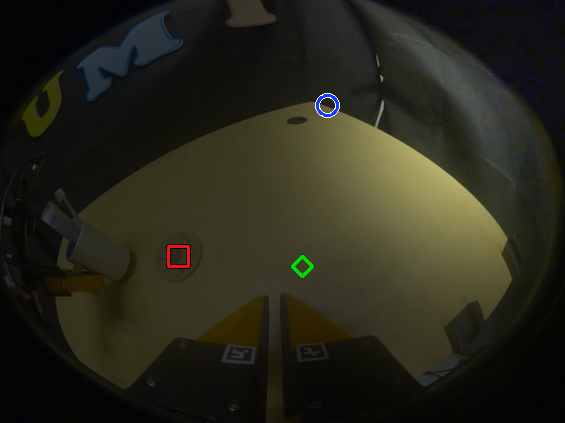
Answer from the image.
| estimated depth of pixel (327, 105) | 579 mm |
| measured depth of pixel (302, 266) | 207 mm |
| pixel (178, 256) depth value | 250 mm |
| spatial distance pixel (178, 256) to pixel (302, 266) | 182 mm |
